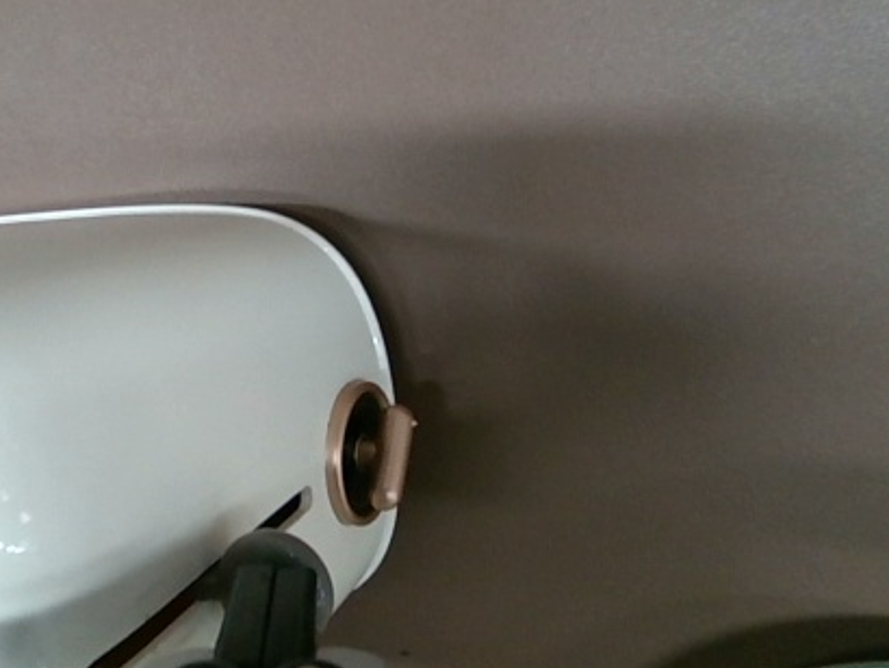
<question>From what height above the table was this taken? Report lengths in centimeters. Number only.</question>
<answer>24.0</answer>
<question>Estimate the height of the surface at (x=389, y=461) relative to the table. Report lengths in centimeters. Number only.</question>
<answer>4.6</answer>
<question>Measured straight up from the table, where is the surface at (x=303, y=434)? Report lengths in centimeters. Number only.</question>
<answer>7.0</answer>
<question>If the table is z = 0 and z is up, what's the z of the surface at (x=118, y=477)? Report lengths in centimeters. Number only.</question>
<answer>12.9</answer>
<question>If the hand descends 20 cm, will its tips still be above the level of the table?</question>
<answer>no</answer>
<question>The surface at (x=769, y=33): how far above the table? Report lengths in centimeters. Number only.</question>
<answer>0.0</answer>
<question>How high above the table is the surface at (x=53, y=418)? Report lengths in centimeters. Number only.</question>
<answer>13.5</answer>
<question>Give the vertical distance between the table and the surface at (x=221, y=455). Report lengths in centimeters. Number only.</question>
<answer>10.1</answer>
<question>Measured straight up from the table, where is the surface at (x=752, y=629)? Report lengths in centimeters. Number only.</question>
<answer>0.0</answer>
